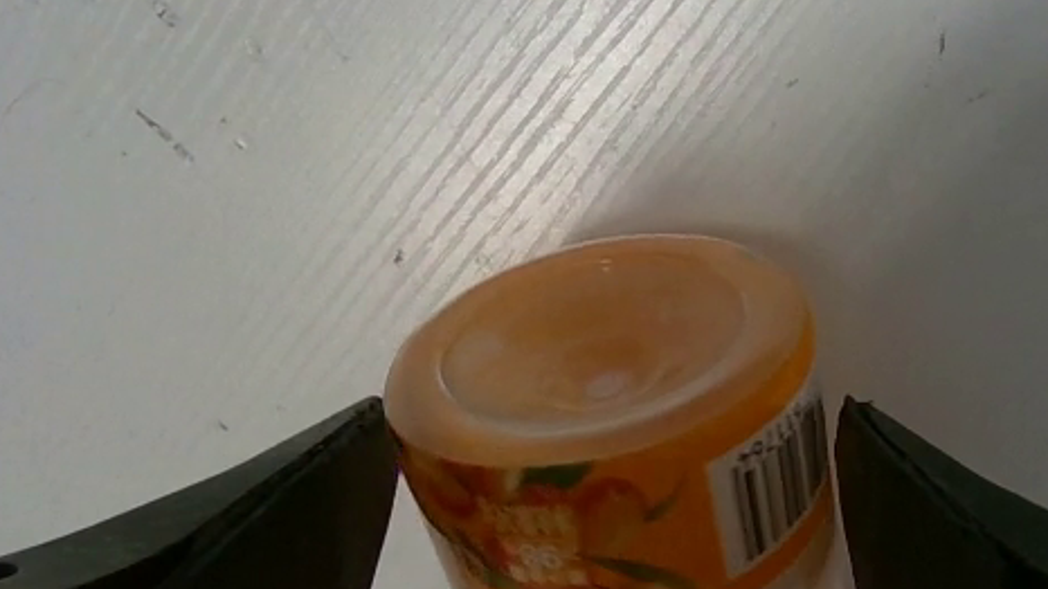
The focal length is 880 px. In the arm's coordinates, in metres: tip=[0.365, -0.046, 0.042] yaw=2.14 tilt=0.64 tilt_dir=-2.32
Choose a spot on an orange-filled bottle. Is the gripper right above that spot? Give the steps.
Orange-filled bottle: at (606, 414)
Where the gripper would land: (617, 423)
Offset right in the image ≈ 0.003 m
Offset up in the image ≈ 0.011 m
Image right, in the arm's axes = (cos(yaw), sin(yaw)) = (cos(2.14), sin(2.14)) = (-0.539, 0.842)
Image up, in the arm's axes = (-sin(yaw), cos(yaw)) = (-0.842, -0.539)
Move = offset right * image right + offset up * image up = 0.003 * (-0.539, 0.842) + 0.011 * (-0.842, -0.539) = (-0.011, -0.003) m
Target = tip + move = (0.365, -0.046) + (-0.011, -0.003) = (0.354, -0.049) m
Length of the move = sqrt((-0.011)^2 + (-0.003)^2) = 0.011 m
Lined up (within 0.02 m)? 0.011 < 0.02, so yes
